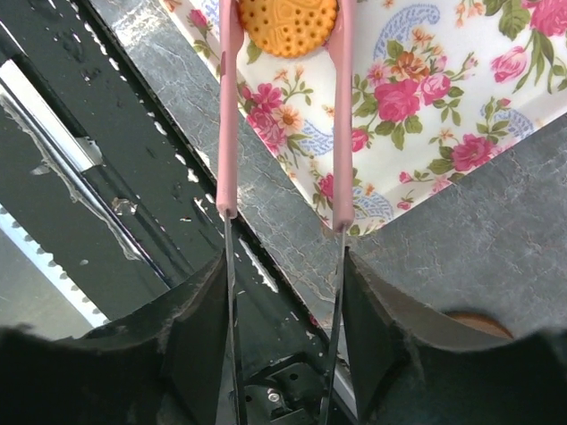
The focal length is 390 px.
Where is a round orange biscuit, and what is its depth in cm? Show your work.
Location: (288, 26)
Edge pixels: (245, 29), (332, 29)
Size in pixels = 332 - 245 = 87 px
Physical size ≈ 3.9 cm
Depth = focal length · physical size / size in pixels = 390 · 3.9 / 87 = 17.5 cm
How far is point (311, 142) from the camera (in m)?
0.225
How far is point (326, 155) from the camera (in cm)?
22.8
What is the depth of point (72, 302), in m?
0.263
